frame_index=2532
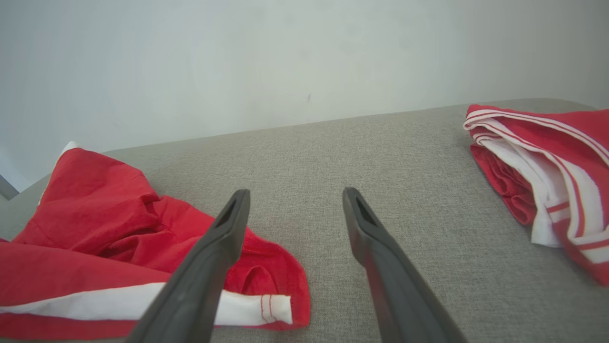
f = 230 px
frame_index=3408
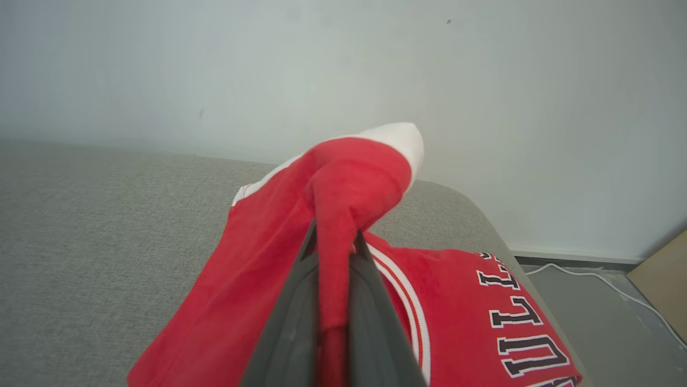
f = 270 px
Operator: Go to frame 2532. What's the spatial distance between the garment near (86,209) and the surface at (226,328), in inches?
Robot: 7.0 in
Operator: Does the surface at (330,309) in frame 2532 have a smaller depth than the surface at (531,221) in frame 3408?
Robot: Yes
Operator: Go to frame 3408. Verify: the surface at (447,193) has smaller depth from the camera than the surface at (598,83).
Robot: Yes
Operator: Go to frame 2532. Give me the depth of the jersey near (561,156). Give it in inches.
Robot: 6.7 in
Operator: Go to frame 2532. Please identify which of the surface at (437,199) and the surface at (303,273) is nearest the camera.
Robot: The surface at (303,273)
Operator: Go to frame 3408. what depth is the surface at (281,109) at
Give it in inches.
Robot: 17.6 in
